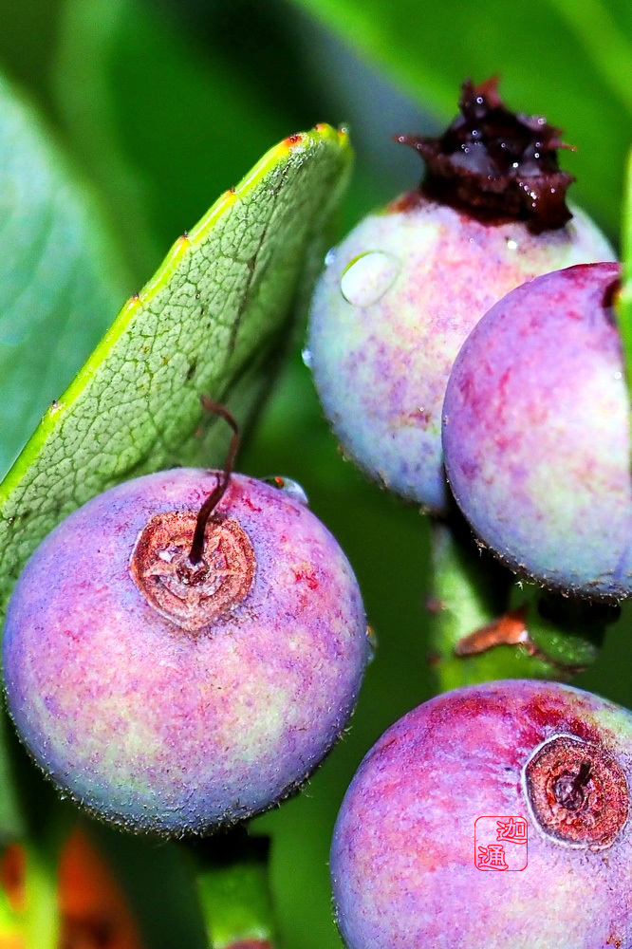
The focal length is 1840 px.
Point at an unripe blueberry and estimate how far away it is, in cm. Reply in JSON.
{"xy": [436, 286], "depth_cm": 5.6}
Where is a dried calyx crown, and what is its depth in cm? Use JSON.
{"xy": [496, 162], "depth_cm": 5.7}
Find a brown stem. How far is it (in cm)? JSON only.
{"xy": [221, 481], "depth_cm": 5.3}
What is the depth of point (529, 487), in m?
0.049
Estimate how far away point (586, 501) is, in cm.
4.8
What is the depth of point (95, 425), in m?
0.055
